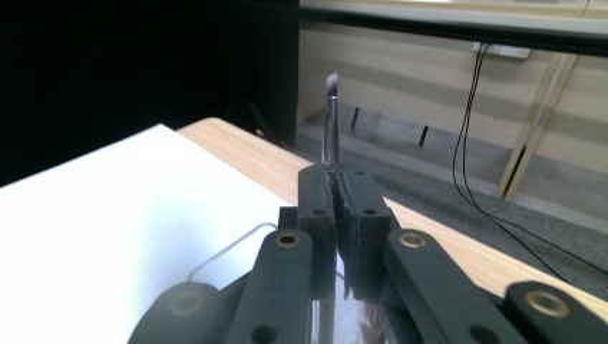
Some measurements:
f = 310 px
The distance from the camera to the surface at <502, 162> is 58.8 inches.
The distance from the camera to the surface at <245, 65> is 54.8 inches.
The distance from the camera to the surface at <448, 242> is 13.1 inches.
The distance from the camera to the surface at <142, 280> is 11.3 inches.
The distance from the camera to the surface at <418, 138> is 70.0 inches.
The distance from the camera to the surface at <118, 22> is 38.8 inches.
